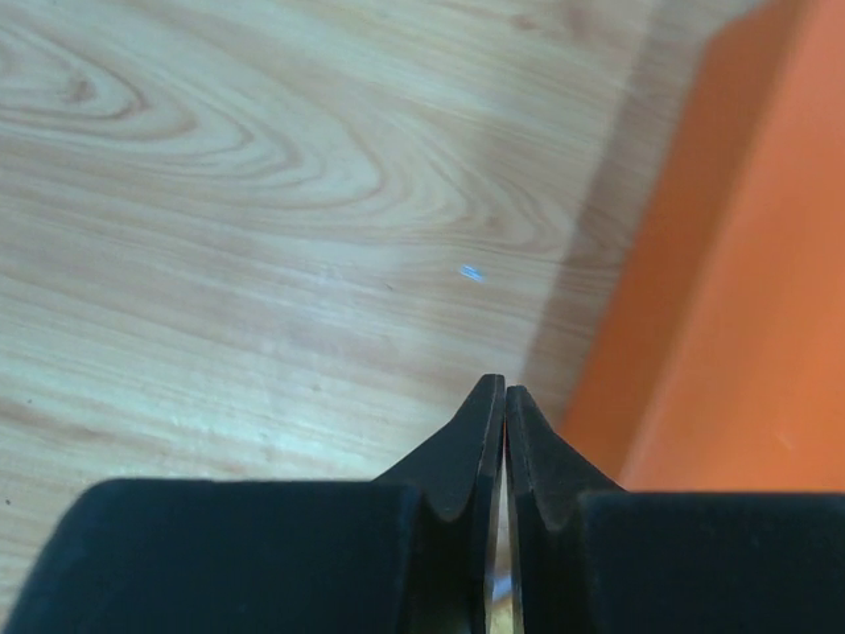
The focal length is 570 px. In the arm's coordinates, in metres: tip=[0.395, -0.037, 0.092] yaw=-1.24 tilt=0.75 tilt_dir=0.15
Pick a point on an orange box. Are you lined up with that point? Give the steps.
Orange box: at (823, 355)
Where the gripper would land if it went straight down: (472, 340)
Error right in the picture ≈ 0.104 m
Error up in the picture ≈ 0.005 m (measured parallel to the ground, though from here the point appears below the landing spot)
Picture right, in the arm's axes = (cos(yaw), sin(yaw)) = (cos(-1.24), sin(-1.24)) = (0.325, -0.946)
Picture up, in the arm's axes = (-sin(yaw), cos(yaw)) = (0.946, 0.325)
Move = error right × picture right + error up × picture up = 0.104 × (0.325, -0.946) + 0.005 × (0.946, 0.325) = (0.039, -0.097) m
Goal = tip + move = (0.395, -0.037) + (0.039, -0.097) = (0.434, -0.134) m
Length of the move = √(0.039² + (-0.097)²) = 0.105 m
Lined up (within 0.02 m)? 0.105 ≥ 0.02, so no
